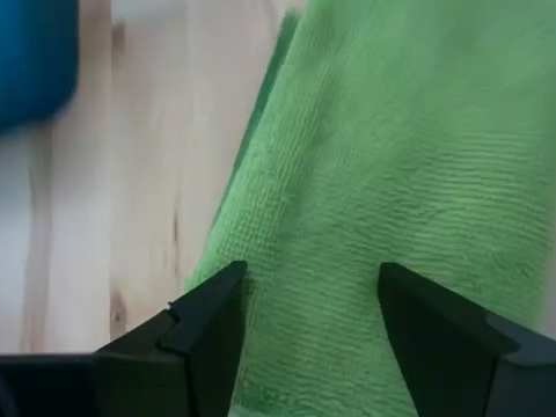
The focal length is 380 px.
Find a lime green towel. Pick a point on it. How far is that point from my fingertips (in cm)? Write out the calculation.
Where the fingertips would meet: pixel (314, 277), depth ≈ 11.0 cm
Lime green towel: pixel (399, 167), depth ≈ 11.8 cm
Ahead = object depth − fingertip depth = 11.8 − 11.0 = 0.8 cm
Right of the fingertips ≈ 2.7 cm
Down from the fingertips ≈ -3.3 cm
Straight-line distance = √(ahead² + right² + down²) = √(0.8² + 2.7² + (-3.3)²) = 4.3 cm
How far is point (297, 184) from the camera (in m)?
0.120
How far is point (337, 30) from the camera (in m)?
0.135
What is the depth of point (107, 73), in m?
0.189
